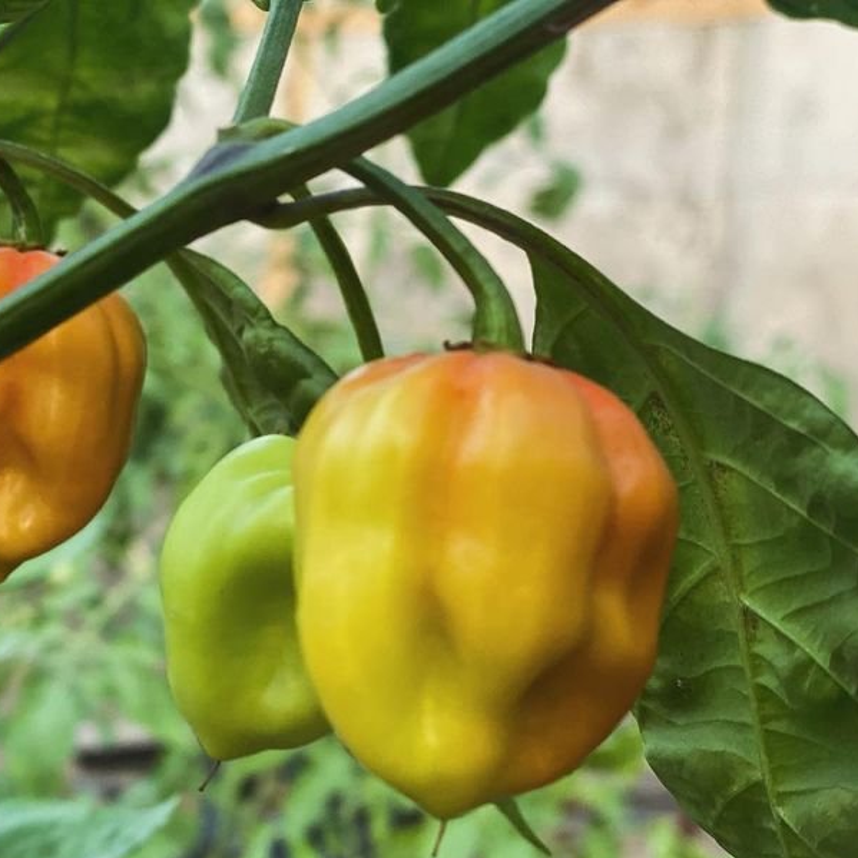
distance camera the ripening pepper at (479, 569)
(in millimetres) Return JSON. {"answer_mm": 233}
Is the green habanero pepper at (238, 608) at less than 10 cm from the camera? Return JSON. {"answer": false}
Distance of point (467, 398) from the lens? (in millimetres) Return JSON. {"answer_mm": 235}
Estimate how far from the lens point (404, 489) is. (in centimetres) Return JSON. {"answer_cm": 23.3}
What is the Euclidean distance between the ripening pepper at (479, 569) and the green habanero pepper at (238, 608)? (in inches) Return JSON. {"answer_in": 1.9}
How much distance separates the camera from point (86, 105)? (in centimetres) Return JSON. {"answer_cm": 37.8}
